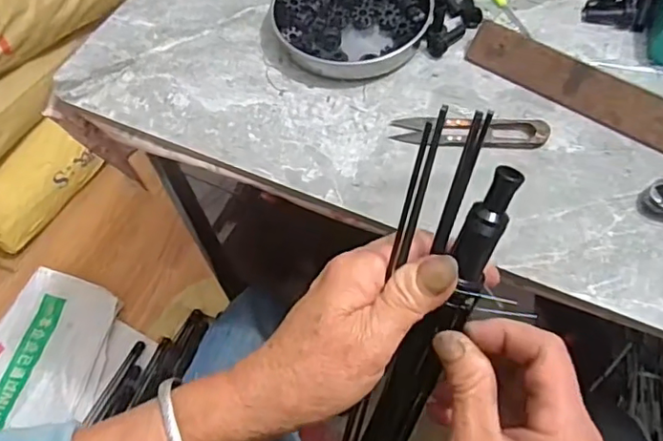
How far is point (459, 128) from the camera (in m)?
0.432
